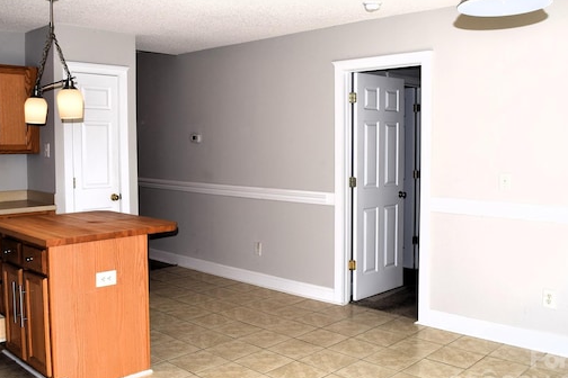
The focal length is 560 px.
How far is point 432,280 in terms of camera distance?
173 inches

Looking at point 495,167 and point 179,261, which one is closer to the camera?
point 495,167

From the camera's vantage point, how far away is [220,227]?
608 centimetres

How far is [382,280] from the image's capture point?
5366 millimetres

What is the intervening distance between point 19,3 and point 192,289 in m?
2.97

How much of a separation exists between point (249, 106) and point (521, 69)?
270 centimetres

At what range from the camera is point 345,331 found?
4319mm

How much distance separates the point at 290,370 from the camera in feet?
11.8

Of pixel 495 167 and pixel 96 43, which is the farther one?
pixel 96 43

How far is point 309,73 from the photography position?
16.7 ft

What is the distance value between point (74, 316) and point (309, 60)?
304cm

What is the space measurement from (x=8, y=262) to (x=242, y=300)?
2182 millimetres

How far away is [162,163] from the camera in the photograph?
6.78m

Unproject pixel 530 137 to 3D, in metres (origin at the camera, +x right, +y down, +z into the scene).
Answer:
(1.69, -0.35, 3.82)

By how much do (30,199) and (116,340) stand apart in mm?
2468

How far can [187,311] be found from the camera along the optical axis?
16.0ft

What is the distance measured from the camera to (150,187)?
6.96 metres

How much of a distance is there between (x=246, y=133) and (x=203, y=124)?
698 mm

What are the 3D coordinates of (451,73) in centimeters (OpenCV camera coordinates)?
(126, -87, 417)

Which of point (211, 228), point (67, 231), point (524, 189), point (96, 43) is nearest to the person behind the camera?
point (67, 231)

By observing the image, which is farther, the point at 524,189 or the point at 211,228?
the point at 211,228

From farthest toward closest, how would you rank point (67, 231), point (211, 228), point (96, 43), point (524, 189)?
1. point (211, 228)
2. point (96, 43)
3. point (524, 189)
4. point (67, 231)

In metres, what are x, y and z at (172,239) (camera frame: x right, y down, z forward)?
(-1.32, 0.60, 6.70)
